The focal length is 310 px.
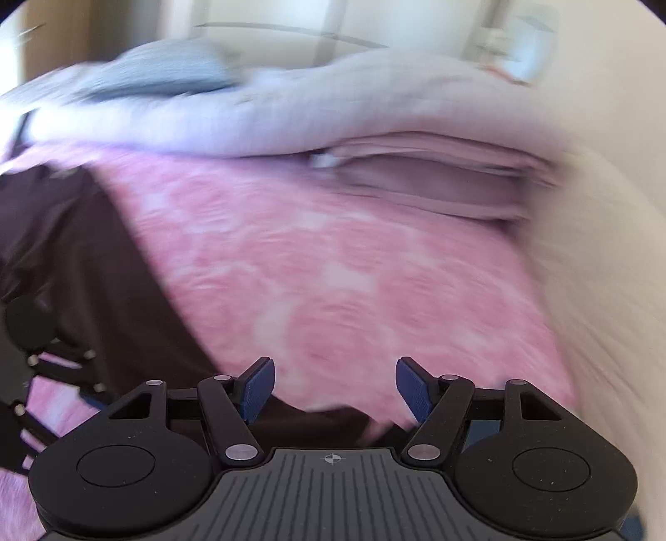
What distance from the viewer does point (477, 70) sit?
19.73 inches

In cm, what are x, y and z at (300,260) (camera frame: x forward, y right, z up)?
(44.8, -5.0, 3.9)

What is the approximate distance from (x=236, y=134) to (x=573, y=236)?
0.67 metres

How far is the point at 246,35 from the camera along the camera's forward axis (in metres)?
1.41

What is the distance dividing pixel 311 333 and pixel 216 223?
0.25 m

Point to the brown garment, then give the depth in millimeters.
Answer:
(83,258), 359 millimeters

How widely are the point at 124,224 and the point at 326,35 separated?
166.0 cm

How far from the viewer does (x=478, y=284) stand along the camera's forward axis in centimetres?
49.3

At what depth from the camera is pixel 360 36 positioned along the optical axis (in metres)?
1.32

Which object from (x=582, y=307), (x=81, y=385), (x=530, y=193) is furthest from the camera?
(x=530, y=193)

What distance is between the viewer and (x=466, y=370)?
37.5cm

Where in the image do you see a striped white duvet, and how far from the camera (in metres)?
[291,104], 0.522 metres

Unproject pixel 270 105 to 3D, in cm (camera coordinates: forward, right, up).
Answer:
(52.4, -12.7, 35.5)

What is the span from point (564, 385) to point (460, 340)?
8.18 inches

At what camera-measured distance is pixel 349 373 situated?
346 millimetres

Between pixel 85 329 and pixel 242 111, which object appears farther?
pixel 242 111

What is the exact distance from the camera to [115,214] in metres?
0.44

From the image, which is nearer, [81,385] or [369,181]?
[81,385]

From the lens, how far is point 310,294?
41.2 centimetres
